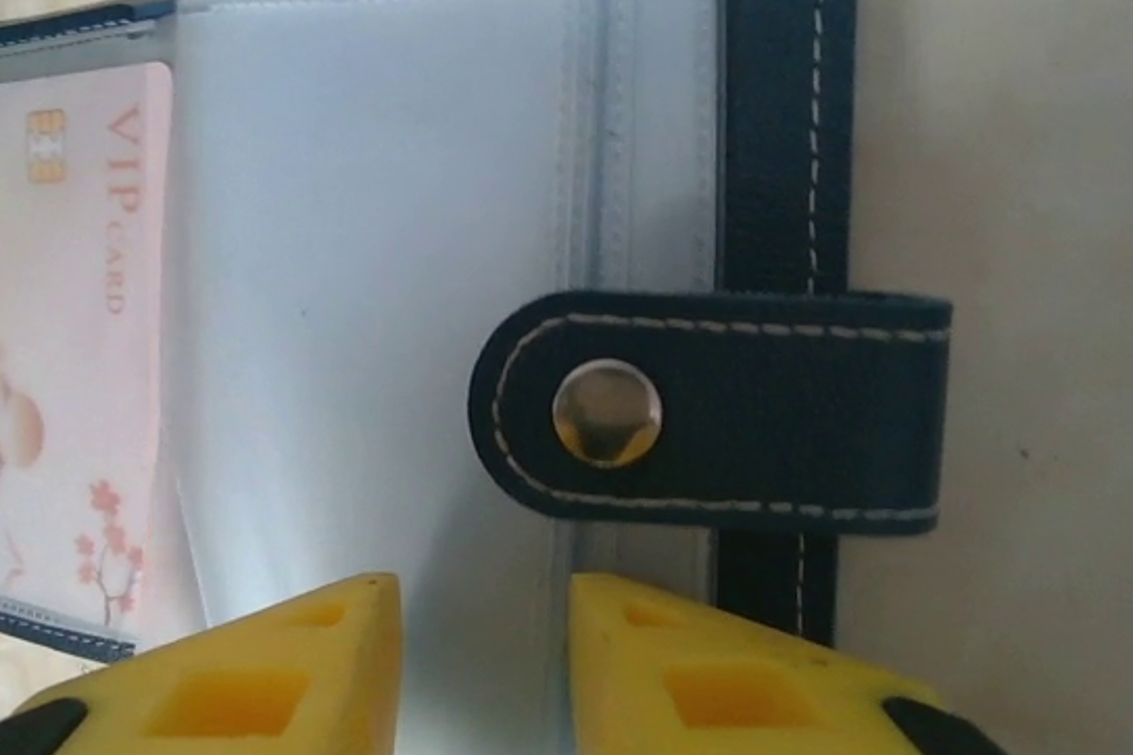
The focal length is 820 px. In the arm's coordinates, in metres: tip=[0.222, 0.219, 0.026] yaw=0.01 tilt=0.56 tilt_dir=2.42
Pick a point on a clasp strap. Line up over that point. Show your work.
Clasp strap: pixel (731, 420)
Going straight down, the gripper lands at: (507, 591)
Error right in the image ≈ 0.027 m
Error up in the image ≈ 0.025 m
Image right, in the arm's axes = (cos(yaw), sin(yaw)) = (cos(0.01), sin(0.01)) = (1.000, 0.010)
Image up, in the arm's axes = (-sin(yaw), cos(yaw)) = (-0.010, 1.000)
Move = error right × image right + error up × image up = 0.027 × (1.000, 0.010) + 0.025 × (-0.010, 1.000) = (0.027, 0.025) m
Goal = tip + move = (0.222, 0.219) + (0.027, 0.025) = (0.249, 0.244) m
Distance to move = √(0.027² + 0.025²) = 0.037 m
Already lined up (within 0.02 m)? 0.037 ≥ 0.02, so no
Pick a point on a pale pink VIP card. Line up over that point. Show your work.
Pale pink VIP card: pixel (42, 359)
Going straight down, the gripper lands at: (507, 591)
Error right in the image ≈ -0.093 m
Error up in the image ≈ 0.021 m
Image right, in the arm's axes = (cos(yaw), sin(yaw)) = (cos(0.01), sin(0.01)) = (1.000, 0.010)
Image up, in the arm's axes = (-sin(yaw), cos(yaw)) = (-0.010, 1.000)
Move = error right × image right + error up × image up = -0.093 × (1.000, 0.010) + 0.021 × (-0.010, 1.000) = (-0.093, 0.020) m
Goal = tip + move = (0.222, 0.219) + (-0.093, 0.020) = (0.129, 0.239) m
Distance to move = √((-0.093)² + 0.020²) = 0.095 m
Already lined up (within 0.02 m)? 0.095 ≥ 0.02, so no
